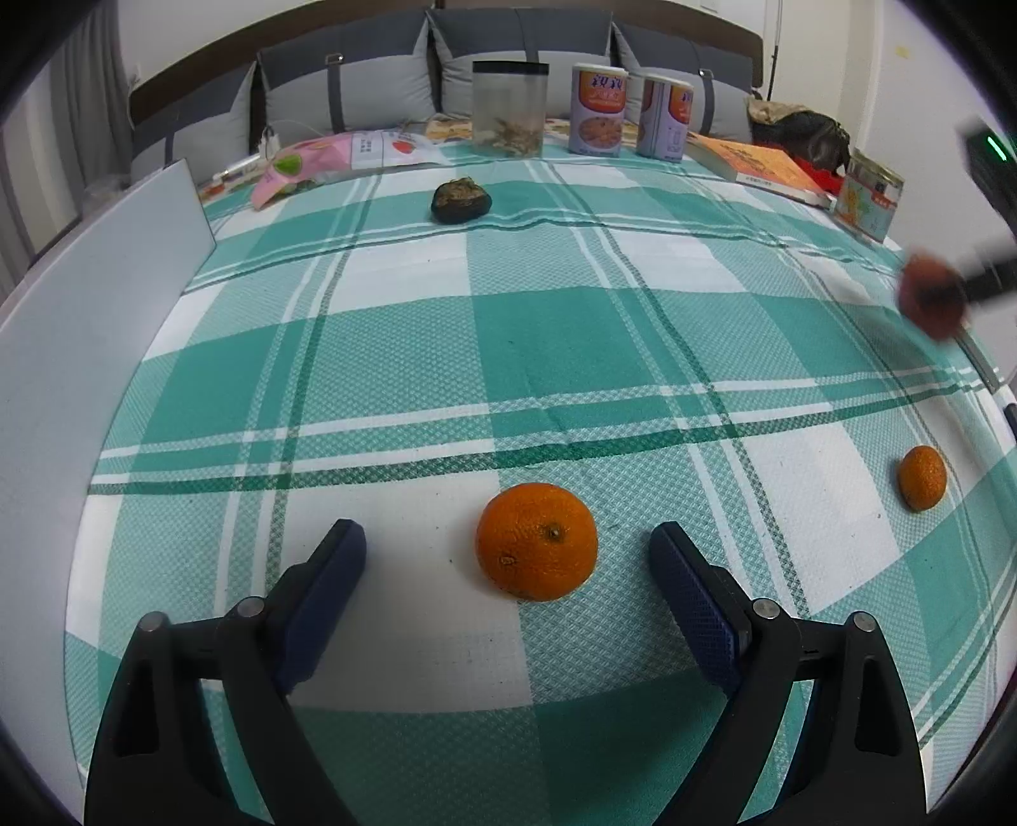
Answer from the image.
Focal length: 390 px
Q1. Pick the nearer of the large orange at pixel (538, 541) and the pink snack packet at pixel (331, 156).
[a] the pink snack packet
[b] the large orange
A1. [b]

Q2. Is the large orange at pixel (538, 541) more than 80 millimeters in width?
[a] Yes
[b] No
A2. [b]

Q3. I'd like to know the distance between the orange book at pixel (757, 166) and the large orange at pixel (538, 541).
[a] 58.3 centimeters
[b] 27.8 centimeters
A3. [a]

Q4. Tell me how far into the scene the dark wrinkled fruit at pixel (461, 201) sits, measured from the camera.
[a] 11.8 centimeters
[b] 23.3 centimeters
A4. [b]

